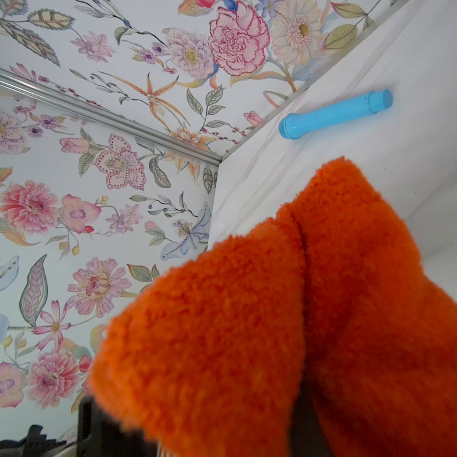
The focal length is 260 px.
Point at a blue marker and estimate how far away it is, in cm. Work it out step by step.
Pixel: (297, 124)
Endpoints: (279, 131), (391, 94)
Size in pixels = √((391 − 279)² + (131 − 94)²) = 118 px
Actual size ≈ 21.4 cm
Depth = focal length × actual size ÷ size in pixels = 260 × 21.4 ÷ 118 = 47.2 cm
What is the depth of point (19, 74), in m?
0.671
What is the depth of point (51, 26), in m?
0.540
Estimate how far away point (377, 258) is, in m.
0.074
